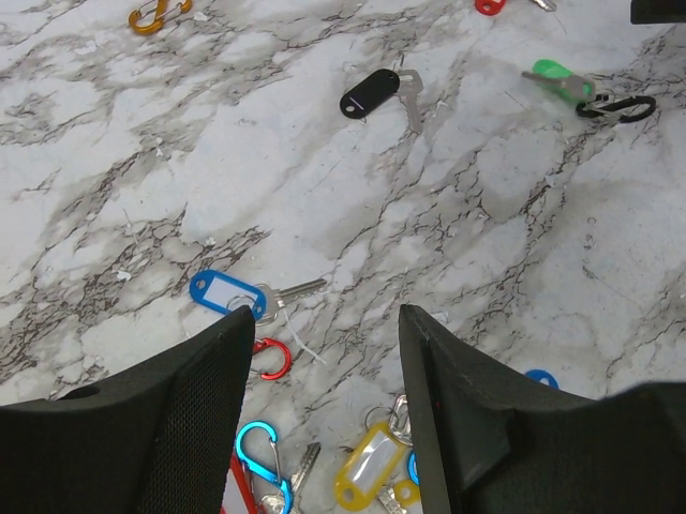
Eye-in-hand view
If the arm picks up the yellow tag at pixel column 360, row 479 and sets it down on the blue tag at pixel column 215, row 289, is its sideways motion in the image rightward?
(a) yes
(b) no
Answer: (b) no
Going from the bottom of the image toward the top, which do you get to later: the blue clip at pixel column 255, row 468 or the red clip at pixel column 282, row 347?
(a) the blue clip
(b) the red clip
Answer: (b) the red clip
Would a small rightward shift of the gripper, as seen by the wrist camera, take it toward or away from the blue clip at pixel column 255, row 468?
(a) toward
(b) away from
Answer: (b) away from
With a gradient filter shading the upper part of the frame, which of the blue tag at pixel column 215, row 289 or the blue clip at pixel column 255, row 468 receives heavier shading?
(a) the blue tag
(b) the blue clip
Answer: (a) the blue tag
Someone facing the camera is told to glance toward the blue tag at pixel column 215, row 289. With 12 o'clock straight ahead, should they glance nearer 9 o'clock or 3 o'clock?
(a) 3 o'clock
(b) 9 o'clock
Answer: (a) 3 o'clock
